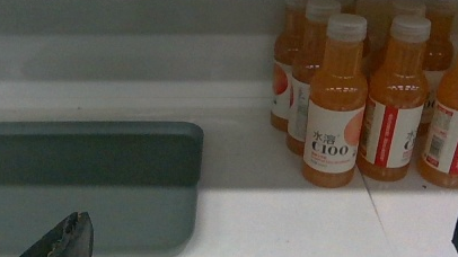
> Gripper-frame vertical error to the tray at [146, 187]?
Shift 259 mm down.
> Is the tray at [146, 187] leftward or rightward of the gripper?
It's left for the tray at [146, 187].
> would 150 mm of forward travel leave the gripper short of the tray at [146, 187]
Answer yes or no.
yes
